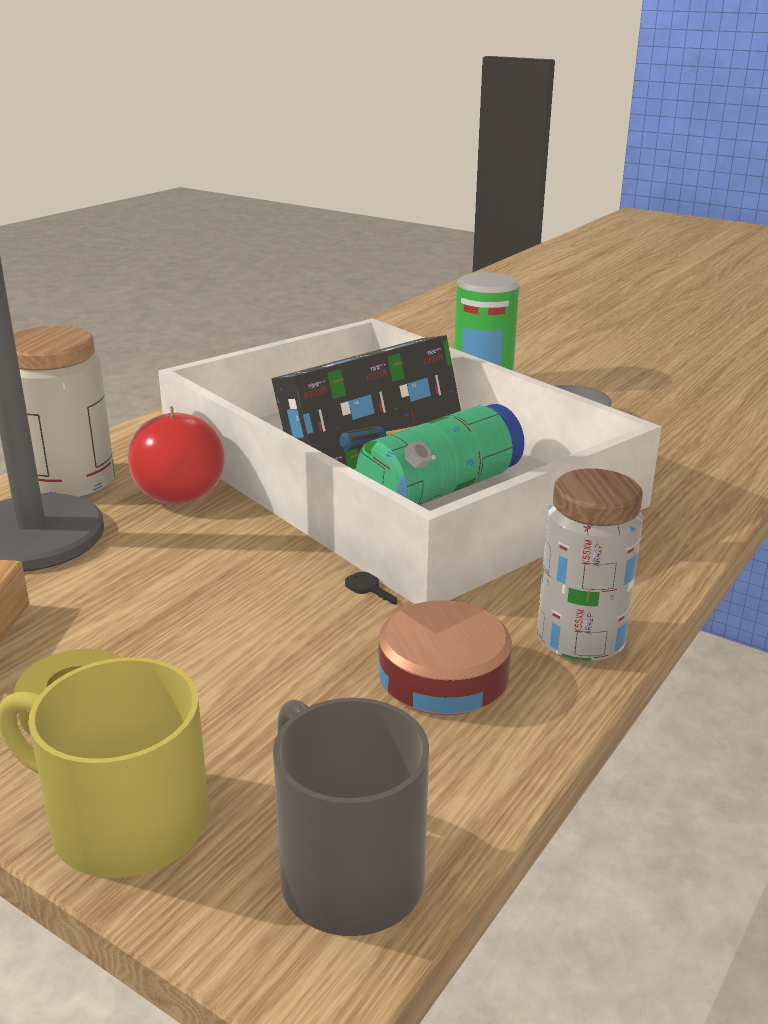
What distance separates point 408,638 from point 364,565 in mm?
145

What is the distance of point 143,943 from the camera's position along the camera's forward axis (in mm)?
486

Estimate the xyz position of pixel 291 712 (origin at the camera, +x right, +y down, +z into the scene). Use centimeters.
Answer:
(-4.8, 10.3, 52.5)

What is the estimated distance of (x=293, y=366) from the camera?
1.05 meters

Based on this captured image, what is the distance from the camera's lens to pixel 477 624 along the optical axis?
0.66m

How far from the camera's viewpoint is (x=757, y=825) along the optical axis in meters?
1.76

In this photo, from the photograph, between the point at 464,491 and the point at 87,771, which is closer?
the point at 87,771

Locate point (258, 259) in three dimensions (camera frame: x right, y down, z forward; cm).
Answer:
(-63.2, -127.3, 515.0)

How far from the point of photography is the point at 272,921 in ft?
1.63

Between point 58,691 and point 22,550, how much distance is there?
0.898 feet

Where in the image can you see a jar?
(65, 409)

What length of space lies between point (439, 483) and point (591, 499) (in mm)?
233

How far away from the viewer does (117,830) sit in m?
0.51

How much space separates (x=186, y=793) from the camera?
522 mm

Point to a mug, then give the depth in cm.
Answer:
[121, 793], 49.5 cm

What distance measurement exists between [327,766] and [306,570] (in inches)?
10.80

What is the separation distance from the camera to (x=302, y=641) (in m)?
0.70

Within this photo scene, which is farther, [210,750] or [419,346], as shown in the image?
[419,346]

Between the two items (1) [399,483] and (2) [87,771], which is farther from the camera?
(1) [399,483]
